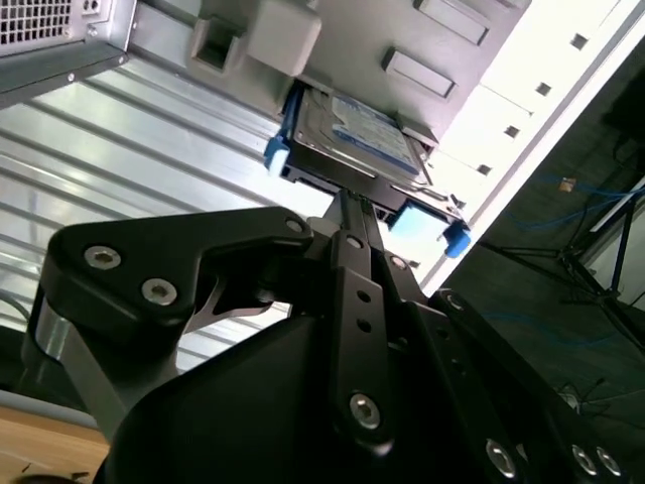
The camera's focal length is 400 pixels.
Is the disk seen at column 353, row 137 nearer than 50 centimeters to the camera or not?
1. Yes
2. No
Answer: 1. Yes
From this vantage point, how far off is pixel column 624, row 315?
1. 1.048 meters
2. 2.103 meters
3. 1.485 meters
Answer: 1. 1.048 meters
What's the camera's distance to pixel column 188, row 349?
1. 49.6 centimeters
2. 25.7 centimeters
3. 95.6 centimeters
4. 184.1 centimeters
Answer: 1. 49.6 centimeters
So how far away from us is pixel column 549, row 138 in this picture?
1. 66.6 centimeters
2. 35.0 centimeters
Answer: 2. 35.0 centimeters
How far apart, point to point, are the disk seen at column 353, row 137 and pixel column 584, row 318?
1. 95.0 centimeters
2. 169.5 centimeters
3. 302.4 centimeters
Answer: 2. 169.5 centimeters
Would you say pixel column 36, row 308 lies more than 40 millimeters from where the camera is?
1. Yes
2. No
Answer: 1. Yes
